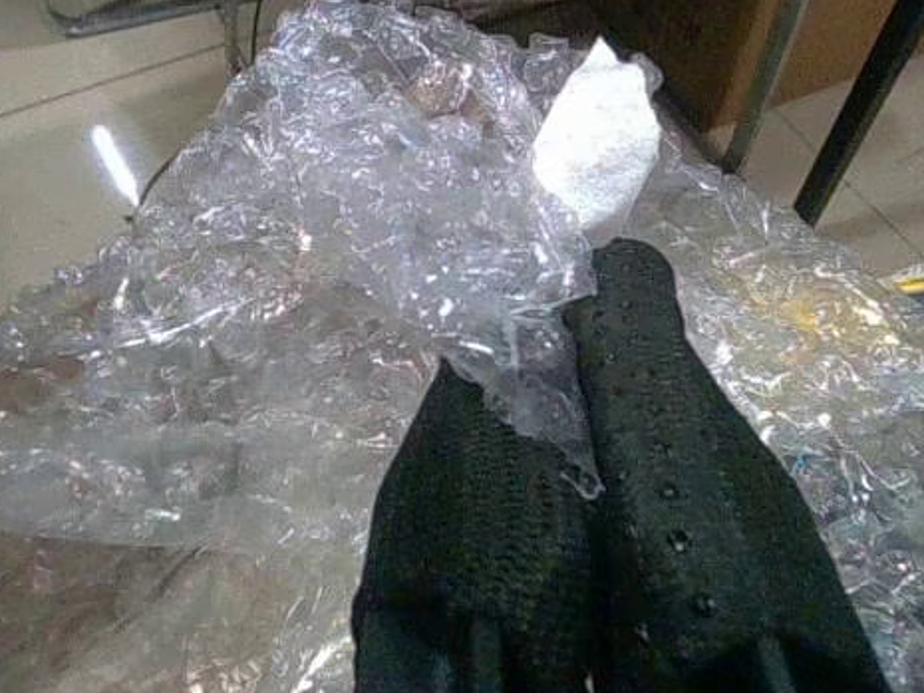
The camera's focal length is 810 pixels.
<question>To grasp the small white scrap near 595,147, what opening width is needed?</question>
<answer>around 1.3 centimetres</answer>
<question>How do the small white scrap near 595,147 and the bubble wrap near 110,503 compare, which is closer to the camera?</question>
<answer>the small white scrap</answer>
